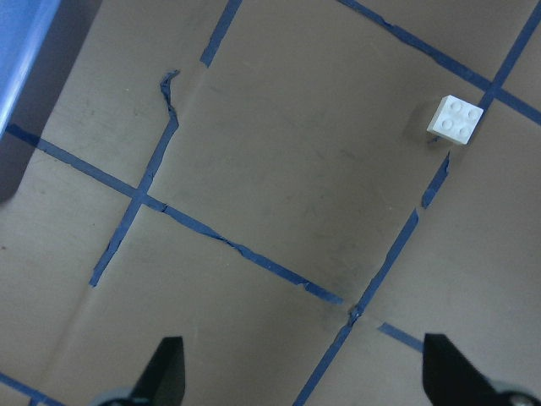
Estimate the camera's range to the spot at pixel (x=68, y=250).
about 376 millimetres
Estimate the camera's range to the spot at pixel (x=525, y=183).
about 360 millimetres
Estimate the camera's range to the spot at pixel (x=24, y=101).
about 352 millimetres
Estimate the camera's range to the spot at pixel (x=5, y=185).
about 366 millimetres
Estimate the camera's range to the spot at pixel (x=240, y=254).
about 375 millimetres
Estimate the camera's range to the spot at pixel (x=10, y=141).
about 359 millimetres
